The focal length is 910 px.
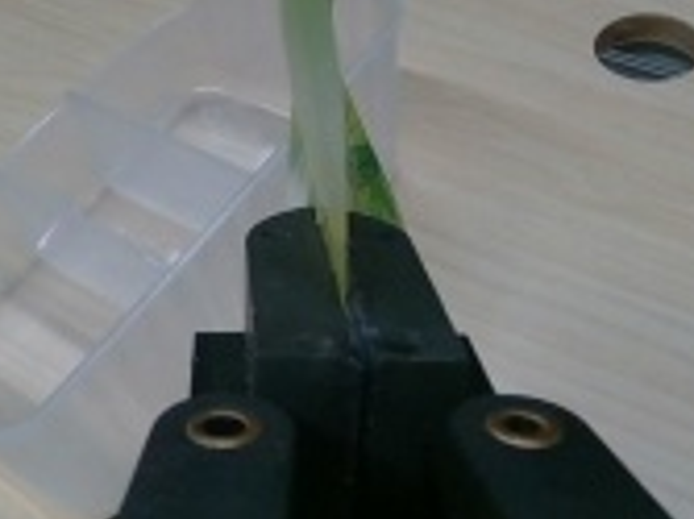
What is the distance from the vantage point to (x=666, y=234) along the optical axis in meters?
0.381

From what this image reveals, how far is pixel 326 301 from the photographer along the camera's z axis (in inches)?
3.57

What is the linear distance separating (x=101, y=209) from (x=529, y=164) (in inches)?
7.89

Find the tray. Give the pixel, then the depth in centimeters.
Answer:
(97, 230), 40.9 centimeters

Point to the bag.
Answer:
(309, 22)

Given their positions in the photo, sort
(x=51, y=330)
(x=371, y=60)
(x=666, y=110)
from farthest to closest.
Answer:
(x=666, y=110), (x=51, y=330), (x=371, y=60)

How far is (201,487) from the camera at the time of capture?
2.56 inches

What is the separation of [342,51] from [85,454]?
0.673ft

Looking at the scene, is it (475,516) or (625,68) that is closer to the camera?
(475,516)

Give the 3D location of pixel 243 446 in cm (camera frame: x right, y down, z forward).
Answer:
(-0.8, 1.4, 7.0)

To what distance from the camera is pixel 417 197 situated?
409 millimetres

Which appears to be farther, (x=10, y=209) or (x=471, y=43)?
(x=471, y=43)

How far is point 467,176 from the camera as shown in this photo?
16.29 inches

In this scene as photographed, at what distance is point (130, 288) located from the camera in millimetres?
397

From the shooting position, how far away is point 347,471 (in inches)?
3.23

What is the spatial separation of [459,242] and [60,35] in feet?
0.928

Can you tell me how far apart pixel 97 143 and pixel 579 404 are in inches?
9.17

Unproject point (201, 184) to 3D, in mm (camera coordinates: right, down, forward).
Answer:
(-62, -32, 379)

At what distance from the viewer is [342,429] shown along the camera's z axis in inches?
3.19
